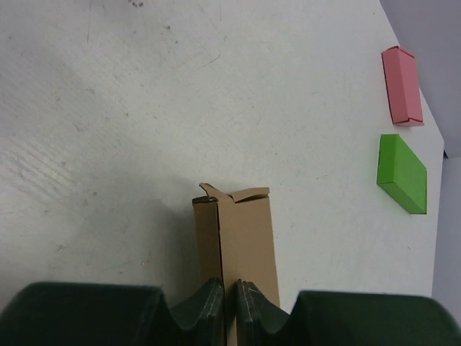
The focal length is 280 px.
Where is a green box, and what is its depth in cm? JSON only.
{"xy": [401, 173], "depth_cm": 40.5}
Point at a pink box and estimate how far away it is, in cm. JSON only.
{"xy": [402, 85], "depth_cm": 46.0}
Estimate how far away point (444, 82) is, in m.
0.60
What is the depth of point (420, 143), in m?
0.56
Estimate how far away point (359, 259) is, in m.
0.35
